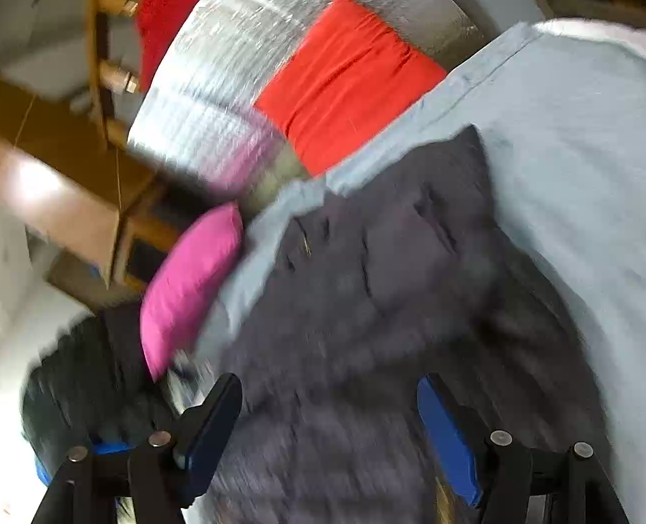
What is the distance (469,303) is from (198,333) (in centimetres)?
67.4

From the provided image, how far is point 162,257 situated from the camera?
97.6cm

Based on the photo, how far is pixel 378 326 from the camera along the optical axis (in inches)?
9.44

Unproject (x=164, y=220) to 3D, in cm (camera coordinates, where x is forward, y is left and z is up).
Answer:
(95.0, 54.0, 15.2)

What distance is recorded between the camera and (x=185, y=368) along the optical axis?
2.481ft

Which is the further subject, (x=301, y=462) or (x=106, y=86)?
(x=106, y=86)

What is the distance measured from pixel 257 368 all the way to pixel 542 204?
1.164 ft

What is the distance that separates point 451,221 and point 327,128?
0.517m

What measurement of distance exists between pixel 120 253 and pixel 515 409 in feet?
3.869

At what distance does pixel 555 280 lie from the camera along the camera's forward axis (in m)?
0.161

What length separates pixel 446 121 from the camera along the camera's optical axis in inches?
14.92

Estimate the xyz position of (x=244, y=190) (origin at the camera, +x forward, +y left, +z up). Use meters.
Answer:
(1.027, 0.271, 0.252)

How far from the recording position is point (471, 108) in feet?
1.120

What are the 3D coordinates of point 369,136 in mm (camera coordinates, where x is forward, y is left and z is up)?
(592, -93, 259)

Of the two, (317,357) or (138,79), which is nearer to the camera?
(317,357)

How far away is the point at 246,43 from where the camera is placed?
65.8 cm

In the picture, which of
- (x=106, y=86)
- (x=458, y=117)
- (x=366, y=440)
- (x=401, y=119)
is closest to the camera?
(x=366, y=440)

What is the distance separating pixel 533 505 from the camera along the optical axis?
0.295 feet

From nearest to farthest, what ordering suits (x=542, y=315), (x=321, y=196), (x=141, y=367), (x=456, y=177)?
1. (x=542, y=315)
2. (x=456, y=177)
3. (x=321, y=196)
4. (x=141, y=367)

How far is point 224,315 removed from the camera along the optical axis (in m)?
0.660

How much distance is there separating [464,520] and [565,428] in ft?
0.254

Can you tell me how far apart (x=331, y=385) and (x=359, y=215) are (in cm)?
21.4

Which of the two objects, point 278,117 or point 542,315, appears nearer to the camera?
point 542,315
